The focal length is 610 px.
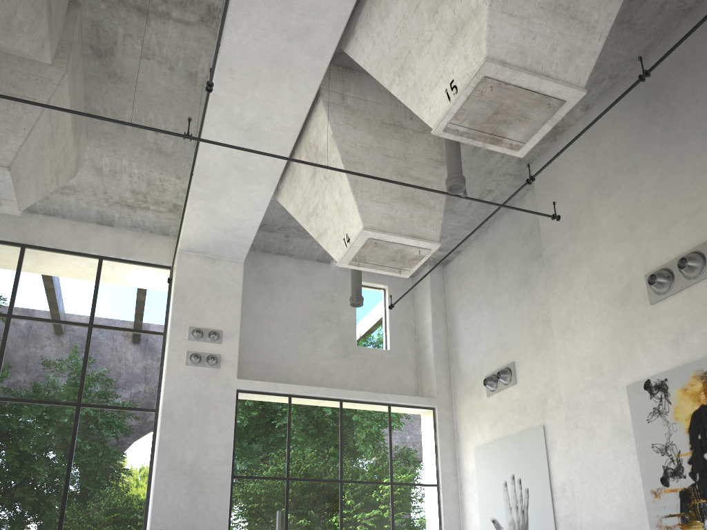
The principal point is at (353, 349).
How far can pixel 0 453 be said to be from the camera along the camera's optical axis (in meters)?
21.7

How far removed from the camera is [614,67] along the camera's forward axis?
30.2ft

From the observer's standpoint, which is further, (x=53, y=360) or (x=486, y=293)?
(x=53, y=360)

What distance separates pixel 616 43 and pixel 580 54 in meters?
3.53

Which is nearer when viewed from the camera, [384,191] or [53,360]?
[384,191]

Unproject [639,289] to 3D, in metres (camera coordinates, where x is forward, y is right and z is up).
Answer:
(8.56, 4.04, 0.85)

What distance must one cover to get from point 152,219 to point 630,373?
390 inches

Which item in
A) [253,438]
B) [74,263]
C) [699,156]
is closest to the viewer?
[699,156]

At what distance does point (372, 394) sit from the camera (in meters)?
13.4

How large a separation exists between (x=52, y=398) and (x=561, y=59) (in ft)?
83.7

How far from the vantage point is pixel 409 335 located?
15143 mm

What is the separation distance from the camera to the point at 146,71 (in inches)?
362

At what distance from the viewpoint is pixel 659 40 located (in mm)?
8731

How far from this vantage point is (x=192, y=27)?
333 inches

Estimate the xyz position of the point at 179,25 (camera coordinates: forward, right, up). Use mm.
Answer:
(8422, -2421, 4503)

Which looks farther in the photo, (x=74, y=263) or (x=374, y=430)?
(x=374, y=430)

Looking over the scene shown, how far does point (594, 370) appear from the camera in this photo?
363 inches

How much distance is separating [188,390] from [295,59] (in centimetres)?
657

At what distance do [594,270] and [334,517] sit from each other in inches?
844

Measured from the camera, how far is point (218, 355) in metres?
12.4

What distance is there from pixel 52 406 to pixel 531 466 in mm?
20591

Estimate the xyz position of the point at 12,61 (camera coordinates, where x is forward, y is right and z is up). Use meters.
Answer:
(7.48, -4.20, 3.55)

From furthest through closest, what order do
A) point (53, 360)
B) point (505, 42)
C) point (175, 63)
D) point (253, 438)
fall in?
1. point (253, 438)
2. point (53, 360)
3. point (175, 63)
4. point (505, 42)
